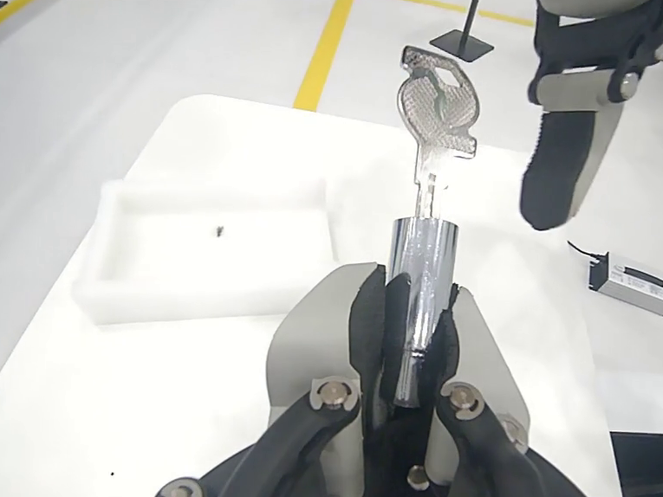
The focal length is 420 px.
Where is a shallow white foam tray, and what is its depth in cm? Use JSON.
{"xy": [170, 252], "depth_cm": 45.2}
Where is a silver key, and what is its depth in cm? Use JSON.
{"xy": [436, 100], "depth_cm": 11.7}
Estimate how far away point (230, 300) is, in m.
0.42
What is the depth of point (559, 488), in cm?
7.9
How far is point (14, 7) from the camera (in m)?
1.96
